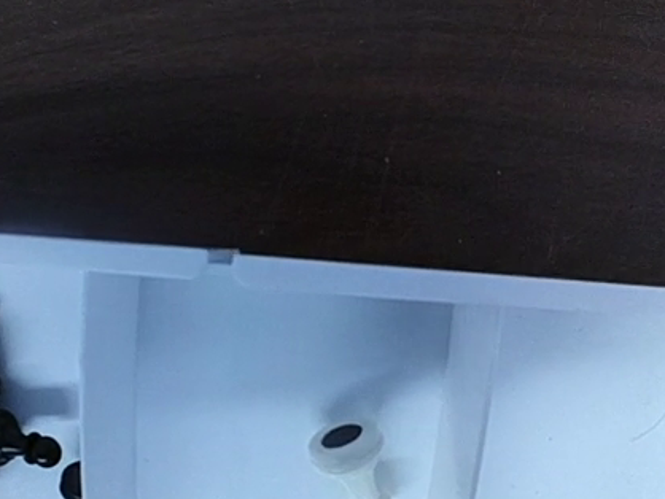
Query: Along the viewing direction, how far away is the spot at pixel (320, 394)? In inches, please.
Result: It's roughly 5.1 inches from the lens.
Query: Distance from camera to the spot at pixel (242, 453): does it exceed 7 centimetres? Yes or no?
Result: yes
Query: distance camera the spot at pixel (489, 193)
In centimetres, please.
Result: About 13.4 centimetres from the camera.
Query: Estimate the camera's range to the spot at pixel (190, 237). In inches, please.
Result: About 5.2 inches from the camera.
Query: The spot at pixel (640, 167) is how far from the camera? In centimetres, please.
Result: Somewhere near 13.6 centimetres.
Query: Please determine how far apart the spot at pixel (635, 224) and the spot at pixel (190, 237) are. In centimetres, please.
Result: Roughly 12.1 centimetres in a straight line.
